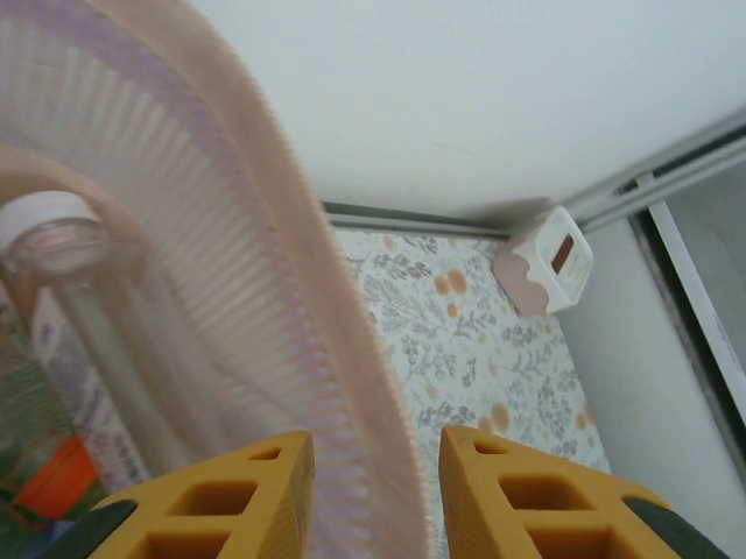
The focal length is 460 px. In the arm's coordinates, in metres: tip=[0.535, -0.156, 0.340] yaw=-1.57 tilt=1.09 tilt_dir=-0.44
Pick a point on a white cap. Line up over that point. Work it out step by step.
White cap: at (32, 210)
Spot straight below the gripper: (93, 501)
Error right in the picture ≈ -0.080 m
Error up in the picture ≈ 0.102 m
Picture right, in the arm's axes = (cos(yaw), sin(yaw)) = (cos(-1.57), sin(-1.57)) = (0.001, -1.000)
Picture up, in the arm's axes = (-sin(yaw), cos(yaw)) = (1.000, 0.001)
Move = error right · picture right + error up · picture up = -0.080 · (0.001, -1.000) + 0.102 · (1.000, 0.001) = (0.102, 0.080) m
Target = tip + move = (0.535, -0.156) + (0.102, 0.080) = (0.637, -0.076) m
Distance to move = √(0.102² + 0.080²) = 0.130 m
Lined up before moving (within 0.02 m)? 0.130 ≥ 0.02, so no
